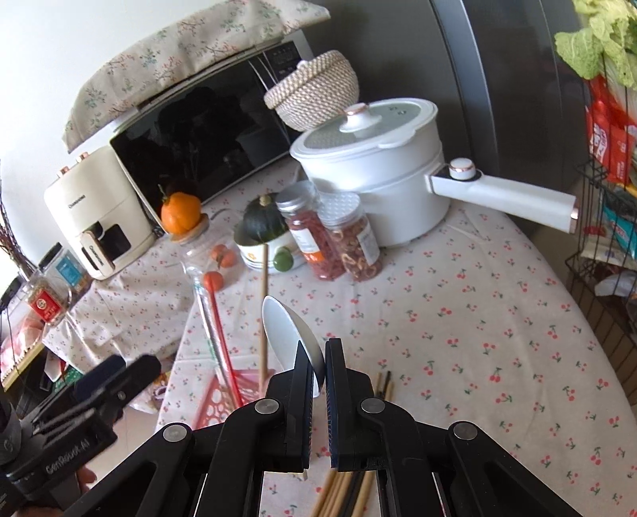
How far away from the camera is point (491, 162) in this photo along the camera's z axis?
20.10 inches

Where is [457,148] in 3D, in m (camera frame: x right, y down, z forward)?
(0.307, -0.266, 0.572)

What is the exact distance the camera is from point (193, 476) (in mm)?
61

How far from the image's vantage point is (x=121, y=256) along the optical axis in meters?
0.603

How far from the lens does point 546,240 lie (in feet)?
2.140

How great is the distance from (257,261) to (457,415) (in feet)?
1.259

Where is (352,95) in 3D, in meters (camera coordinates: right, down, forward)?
(0.055, -0.297, 0.445)

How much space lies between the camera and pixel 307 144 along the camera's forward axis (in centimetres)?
42.5

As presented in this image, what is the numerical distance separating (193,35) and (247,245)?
1.454 feet

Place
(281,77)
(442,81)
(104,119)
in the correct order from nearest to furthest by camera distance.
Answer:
(104,119)
(442,81)
(281,77)

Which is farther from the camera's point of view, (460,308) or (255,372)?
(460,308)

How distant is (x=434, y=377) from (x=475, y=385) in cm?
4.7

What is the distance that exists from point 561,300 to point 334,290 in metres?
0.320

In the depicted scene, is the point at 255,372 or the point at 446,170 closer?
the point at 255,372

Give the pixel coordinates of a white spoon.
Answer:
[289, 330]

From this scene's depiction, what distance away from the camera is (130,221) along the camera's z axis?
60.4 cm

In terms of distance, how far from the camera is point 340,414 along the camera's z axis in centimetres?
7.9

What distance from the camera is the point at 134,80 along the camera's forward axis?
0.395m
